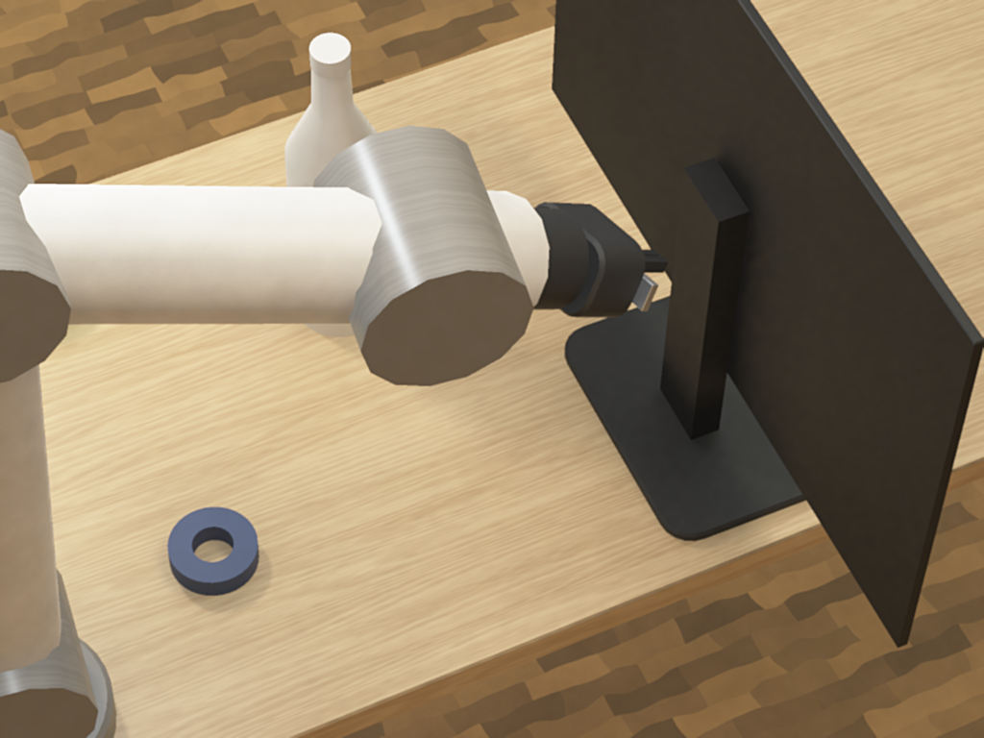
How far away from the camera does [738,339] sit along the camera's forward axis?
7.057 ft

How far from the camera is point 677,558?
2.195 m

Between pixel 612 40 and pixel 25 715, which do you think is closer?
pixel 25 715

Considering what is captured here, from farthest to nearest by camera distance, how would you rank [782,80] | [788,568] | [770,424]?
[788,568] > [770,424] > [782,80]

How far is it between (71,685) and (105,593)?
0.659 ft

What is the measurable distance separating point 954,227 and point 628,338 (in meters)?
0.306

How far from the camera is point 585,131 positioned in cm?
232.3

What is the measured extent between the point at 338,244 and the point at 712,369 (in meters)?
0.560

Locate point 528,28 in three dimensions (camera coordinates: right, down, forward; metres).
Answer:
(0.045, -0.416, 3.492)

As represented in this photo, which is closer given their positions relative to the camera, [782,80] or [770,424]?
[782,80]

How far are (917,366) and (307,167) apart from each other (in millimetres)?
539

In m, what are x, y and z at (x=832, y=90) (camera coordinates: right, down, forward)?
(0.296, -0.242, 2.484)

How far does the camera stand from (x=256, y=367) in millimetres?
2296

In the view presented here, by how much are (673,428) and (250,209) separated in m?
0.654

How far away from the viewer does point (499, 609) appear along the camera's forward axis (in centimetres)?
216.5

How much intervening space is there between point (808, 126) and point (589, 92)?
417 millimetres

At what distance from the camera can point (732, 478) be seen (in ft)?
7.310

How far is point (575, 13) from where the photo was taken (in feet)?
7.390

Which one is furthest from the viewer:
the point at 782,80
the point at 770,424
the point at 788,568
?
the point at 788,568

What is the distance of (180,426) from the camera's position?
2261mm

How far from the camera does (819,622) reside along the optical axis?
2.994 m

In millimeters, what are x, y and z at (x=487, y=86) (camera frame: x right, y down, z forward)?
(-4, -245, 2480)

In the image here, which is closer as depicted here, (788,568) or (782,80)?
(782,80)
